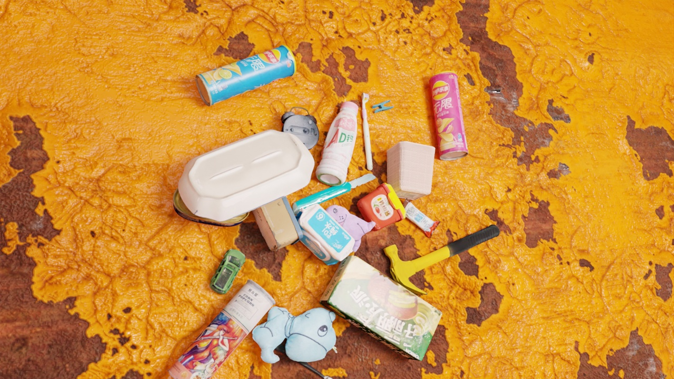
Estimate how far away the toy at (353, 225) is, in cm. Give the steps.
Endpoints: (328, 206), (357, 250)
Actual size: about 11.3 cm
Size in pixels = sqrt((357 - 328)^2 + (250 - 206)^2) = 53 px
Focal length: about 480 px
Depth = focal length * actual size / size in pixels = 480 * 11.3 / 53 = 102.3 cm
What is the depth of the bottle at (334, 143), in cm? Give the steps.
Endpoints: (350, 101), (328, 185)
Actual size: about 19.4 cm
Size in pixels = sqrt((350 - 328)^2 + (185 - 101)^2) = 87 px
Depth = focal length * actual size / size in pixels = 480 * 19.4 / 87 = 107.0 cm
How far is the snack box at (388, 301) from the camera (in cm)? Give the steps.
Endpoints: (333, 276), (431, 340)
Actual size: about 24.5 cm
Size in pixels = sqrt((431 - 333)^2 + (340 - 276)^2) = 117 px
Depth = focal length * actual size / size in pixels = 480 * 24.5 / 117 = 100.5 cm
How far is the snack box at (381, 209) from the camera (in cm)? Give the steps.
Endpoints: (377, 186), (398, 221)
Actual size: about 8.9 cm
Size in pixels = sqrt((398 - 377)^2 + (221 - 186)^2) = 41 px
Depth = focal length * actual size / size in pixels = 480 * 8.9 / 41 = 104.2 cm
